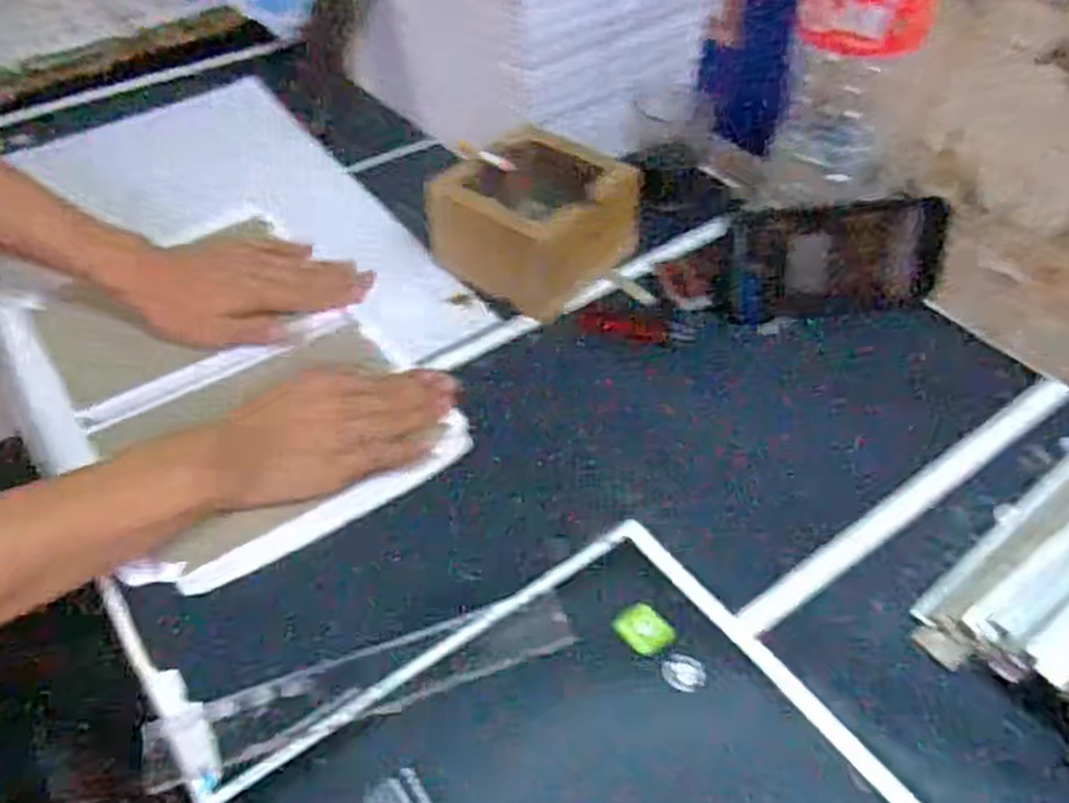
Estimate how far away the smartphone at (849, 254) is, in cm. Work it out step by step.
Edges: (725, 270), (943, 251)
Real span across the line of sight ~ 16.9 cm
Span in pixels = sqrt((943 - 725)**2 + (270 - 251)**2) = 219 px
Focal length ~ 850 px
Distance = focal length * real span / span in pixels = 850 * 16.9 / 219 = 65.6 cm
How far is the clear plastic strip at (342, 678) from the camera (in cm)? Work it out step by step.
Edges: (143, 763), (566, 613)
Real span across the line of sight ~ 24.4 cm
Span in pixels = sqrt((566 - 143)**2 + (763 - 613)**2) = 449 px
Distance = focal length * real span / span in pixels = 850 * 24.4 / 449 = 46.2 cm
